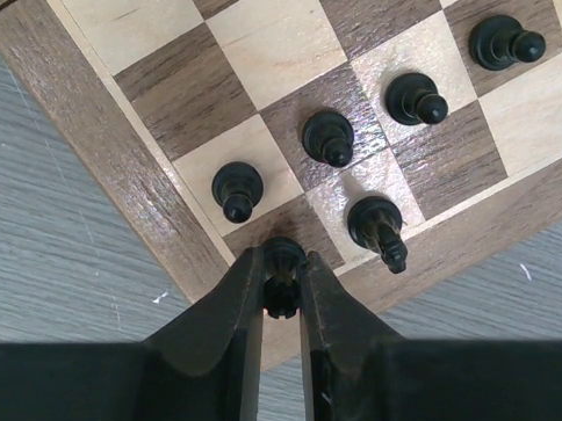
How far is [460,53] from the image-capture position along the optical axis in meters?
0.15

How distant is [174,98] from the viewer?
0.478 feet

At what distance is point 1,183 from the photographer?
0.18m

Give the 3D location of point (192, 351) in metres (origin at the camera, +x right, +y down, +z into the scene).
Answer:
(-0.013, 0.021, 0.075)

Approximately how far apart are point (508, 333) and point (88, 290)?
17.7 cm

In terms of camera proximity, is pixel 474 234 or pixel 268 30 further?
pixel 474 234

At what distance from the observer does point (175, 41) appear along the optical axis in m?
0.14

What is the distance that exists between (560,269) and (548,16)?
111mm

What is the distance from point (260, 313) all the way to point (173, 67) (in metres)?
0.07

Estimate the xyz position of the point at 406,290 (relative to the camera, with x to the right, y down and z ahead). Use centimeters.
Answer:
(4.5, 2.8, 17.8)

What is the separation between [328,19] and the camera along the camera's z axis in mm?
141

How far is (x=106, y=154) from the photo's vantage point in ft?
0.49

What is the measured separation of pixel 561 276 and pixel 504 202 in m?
0.07

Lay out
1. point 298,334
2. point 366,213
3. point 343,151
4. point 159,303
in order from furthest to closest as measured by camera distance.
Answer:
point 159,303 > point 298,334 > point 366,213 > point 343,151

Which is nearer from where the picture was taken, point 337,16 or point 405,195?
point 337,16

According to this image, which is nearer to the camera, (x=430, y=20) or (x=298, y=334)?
(x=430, y=20)

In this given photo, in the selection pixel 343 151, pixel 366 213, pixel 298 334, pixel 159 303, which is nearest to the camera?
pixel 343 151

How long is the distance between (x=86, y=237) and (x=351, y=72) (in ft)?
0.37

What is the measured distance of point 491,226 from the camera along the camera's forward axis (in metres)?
0.17

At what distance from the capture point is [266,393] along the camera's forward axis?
0.724 ft

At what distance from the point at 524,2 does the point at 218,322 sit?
0.416 ft

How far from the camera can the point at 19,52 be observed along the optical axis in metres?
0.14

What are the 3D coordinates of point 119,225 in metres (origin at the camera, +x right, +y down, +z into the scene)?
(-0.060, 0.006, 0.188)
